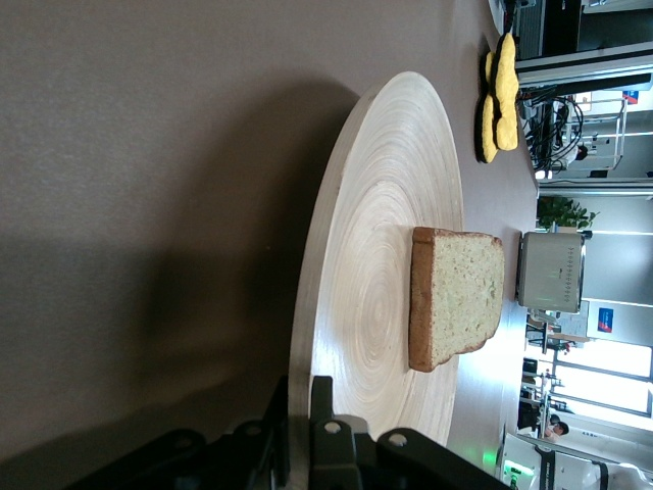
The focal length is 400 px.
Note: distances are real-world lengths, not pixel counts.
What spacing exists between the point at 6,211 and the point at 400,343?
0.255 m

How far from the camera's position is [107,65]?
11.5 cm

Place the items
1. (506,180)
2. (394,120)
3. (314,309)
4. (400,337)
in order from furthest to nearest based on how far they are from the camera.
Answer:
(506,180) > (400,337) > (394,120) > (314,309)

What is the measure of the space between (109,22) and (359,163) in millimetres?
119

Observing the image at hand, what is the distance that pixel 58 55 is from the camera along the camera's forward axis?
0.104 m

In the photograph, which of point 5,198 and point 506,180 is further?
point 506,180

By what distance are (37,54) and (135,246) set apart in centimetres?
5.7

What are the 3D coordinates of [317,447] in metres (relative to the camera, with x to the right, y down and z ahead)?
(-0.003, 0.054, 0.108)

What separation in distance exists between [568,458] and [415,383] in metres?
1.132

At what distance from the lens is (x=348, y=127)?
17.1 centimetres

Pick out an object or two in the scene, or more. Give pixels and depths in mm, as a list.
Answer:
- bread [459, 296]: 333 mm
- plate [388, 204]: 252 mm

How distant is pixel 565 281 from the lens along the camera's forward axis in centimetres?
120.2

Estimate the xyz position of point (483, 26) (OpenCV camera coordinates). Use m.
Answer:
(0.221, -0.322, 0.564)

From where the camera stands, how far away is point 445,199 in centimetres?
32.4

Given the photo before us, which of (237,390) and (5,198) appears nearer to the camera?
(5,198)

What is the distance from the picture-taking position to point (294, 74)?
19.3cm

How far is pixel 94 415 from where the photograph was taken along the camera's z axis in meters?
0.119

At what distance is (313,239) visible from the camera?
14.3 cm
